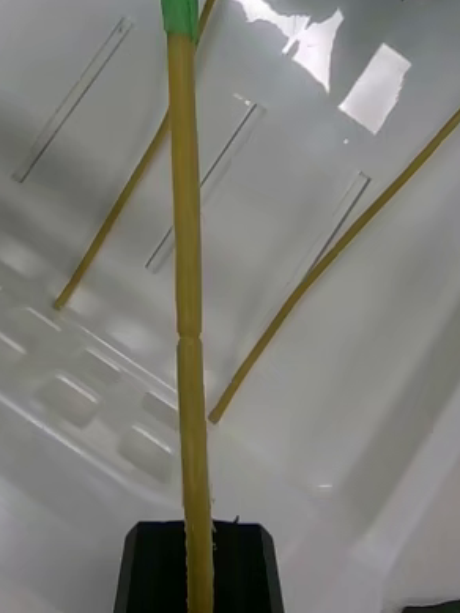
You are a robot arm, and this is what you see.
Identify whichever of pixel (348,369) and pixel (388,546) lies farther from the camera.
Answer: Pixel (348,369).
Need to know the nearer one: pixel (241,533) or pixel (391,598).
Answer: Pixel (241,533).
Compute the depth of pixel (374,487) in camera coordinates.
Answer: Around 22.3 centimetres.
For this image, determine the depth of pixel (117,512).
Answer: Around 13.8 centimetres.
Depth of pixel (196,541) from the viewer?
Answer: Around 9.4 centimetres.
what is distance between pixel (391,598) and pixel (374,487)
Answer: Around 5.7 centimetres.
